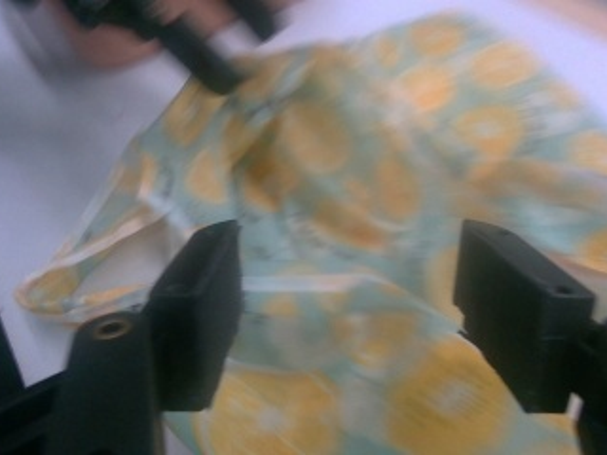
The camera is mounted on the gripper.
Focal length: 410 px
### Estimate depth: the cloth located at (357, 181). I need it in cm.
26

### Where along the depth axis is the spot at pixel (232, 44), counting from the camera? I need it in cm.
35

### Can you tell me which is farther away, the spot at pixel (395, 429) or the spot at pixel (150, 63)?
spot at pixel (150, 63)

### Which is nearer to us in this shot, the spot at pixel (571, 146) or the spot at pixel (321, 315)?
spot at pixel (321, 315)

### Can you tell how far the spot at pixel (67, 311) is from the camera? I need it in cm.
22

### What is the true 3D distance from the cloth located at (357, 181) to the spot at pixel (571, 146)? I need it in cm.
14

### Compute the depth of the spot at pixel (207, 215) in camera coordinates. I need it in cm.
24

